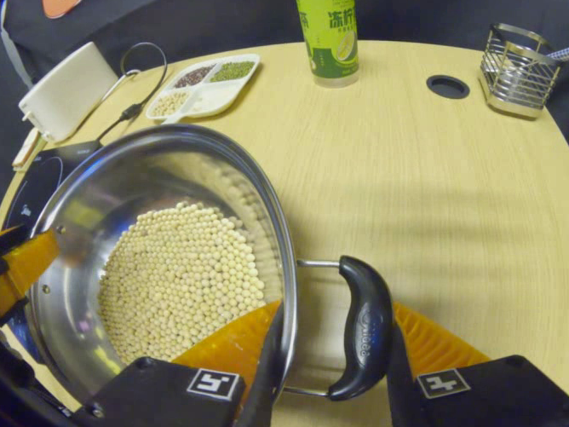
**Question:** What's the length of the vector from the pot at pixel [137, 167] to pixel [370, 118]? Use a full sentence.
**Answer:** Between the pot at pixel [137, 167] and pixel [370, 118], the distance is 9.5 inches.

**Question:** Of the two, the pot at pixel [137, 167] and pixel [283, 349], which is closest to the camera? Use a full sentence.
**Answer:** Between the pot at pixel [137, 167] and pixel [283, 349], the one that comes first in depth is pixel [283, 349].

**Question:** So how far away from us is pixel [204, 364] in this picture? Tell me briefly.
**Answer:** Pixel [204, 364] appears at a camera distance of 3.3 inches.

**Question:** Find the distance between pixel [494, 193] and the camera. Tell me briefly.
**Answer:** From the lens, pixel [494, 193] is about 7.6 inches away.

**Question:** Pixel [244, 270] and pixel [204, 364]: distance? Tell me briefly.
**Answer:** Pixel [244, 270] and pixel [204, 364] are 4.3 inches apart.

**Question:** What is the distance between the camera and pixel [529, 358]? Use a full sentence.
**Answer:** The estimated depth of pixel [529, 358] from the camera is 4.5 inches.

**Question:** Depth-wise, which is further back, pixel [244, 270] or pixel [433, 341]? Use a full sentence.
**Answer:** As for pixel [244, 270] and pixel [433, 341], the farther away is pixel [244, 270].

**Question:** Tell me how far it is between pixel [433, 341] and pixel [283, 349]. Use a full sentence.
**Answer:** Measured in 3D, the distance from pixel [433, 341] to pixel [283, 349] is 2.5 inches.

